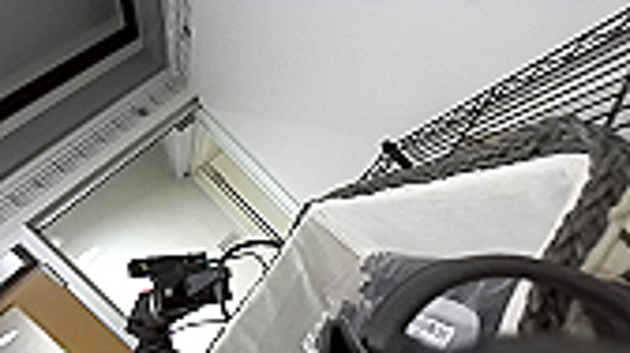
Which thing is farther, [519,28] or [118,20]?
[118,20]

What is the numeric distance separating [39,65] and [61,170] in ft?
1.560

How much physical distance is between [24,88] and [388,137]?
1.482 meters

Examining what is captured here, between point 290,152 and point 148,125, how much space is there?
0.678 meters

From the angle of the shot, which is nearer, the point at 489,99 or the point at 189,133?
the point at 489,99

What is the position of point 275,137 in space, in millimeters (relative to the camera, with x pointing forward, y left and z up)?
(1353, 125, 175)

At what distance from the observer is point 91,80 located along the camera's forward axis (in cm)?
143.1

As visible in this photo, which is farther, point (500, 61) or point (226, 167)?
point (226, 167)

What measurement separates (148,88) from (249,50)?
71.1 centimetres

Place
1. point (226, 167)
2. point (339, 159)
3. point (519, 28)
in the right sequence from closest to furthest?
1. point (519, 28)
2. point (339, 159)
3. point (226, 167)

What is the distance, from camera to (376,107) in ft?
2.815

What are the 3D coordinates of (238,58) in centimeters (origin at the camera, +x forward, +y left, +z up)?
(112.9, 23.4, 41.9)

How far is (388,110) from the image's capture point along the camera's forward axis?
84.2cm

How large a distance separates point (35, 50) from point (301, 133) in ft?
3.843

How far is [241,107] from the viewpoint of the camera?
136.4 cm

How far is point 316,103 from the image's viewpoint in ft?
3.332

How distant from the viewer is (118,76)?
1472 millimetres

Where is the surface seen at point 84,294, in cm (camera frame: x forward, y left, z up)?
(129.3, 88.1, -45.8)

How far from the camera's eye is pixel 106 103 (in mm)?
1435

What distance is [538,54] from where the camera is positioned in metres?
0.536

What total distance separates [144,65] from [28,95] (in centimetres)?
47.1

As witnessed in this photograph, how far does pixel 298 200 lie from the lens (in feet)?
5.471

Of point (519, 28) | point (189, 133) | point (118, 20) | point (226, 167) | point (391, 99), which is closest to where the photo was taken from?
point (519, 28)
